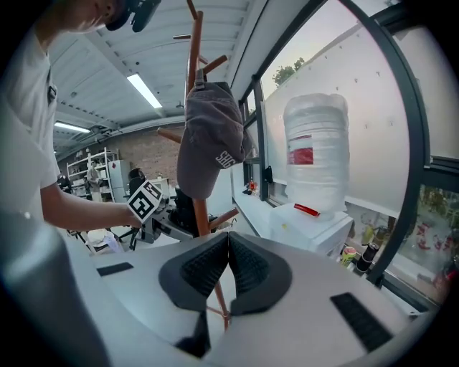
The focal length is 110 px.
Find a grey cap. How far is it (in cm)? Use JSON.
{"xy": [211, 145], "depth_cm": 18.1}
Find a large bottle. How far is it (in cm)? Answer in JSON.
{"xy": [316, 124], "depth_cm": 27.0}
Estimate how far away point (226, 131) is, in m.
0.17
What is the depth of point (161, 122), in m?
2.87
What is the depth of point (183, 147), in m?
0.18
